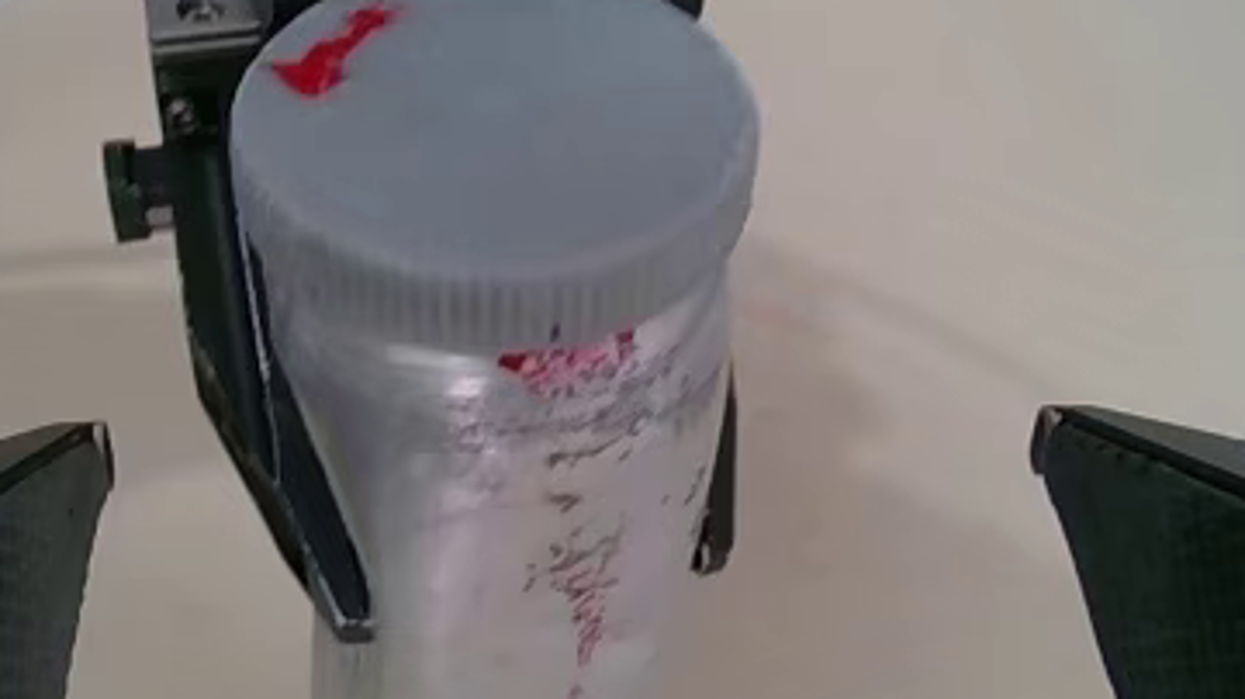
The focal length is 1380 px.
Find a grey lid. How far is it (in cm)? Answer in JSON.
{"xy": [520, 171], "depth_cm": 12.6}
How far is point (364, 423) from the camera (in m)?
0.13
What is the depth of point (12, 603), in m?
0.08
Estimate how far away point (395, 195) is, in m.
0.12
